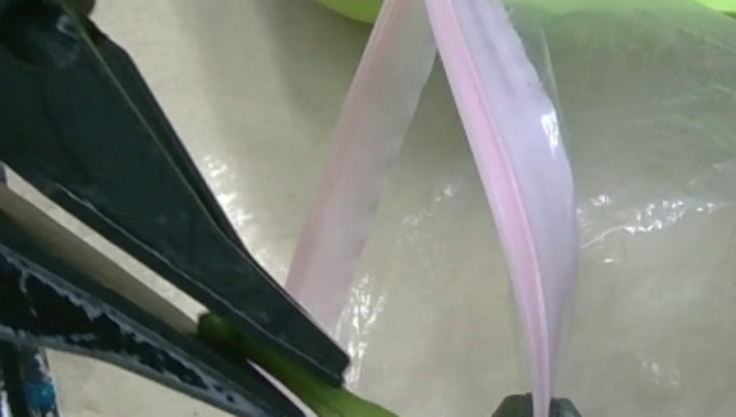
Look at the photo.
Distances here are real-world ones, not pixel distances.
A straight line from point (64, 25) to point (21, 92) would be 10 millimetres long.
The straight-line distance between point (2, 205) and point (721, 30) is 200 millimetres.
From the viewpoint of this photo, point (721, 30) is 233 millimetres away.
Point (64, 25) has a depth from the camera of 108 millimetres.
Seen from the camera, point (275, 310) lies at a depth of 138 millimetres.
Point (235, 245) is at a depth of 138 millimetres.
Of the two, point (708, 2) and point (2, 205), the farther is point (708, 2).
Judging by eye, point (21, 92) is 108 millimetres from the camera.
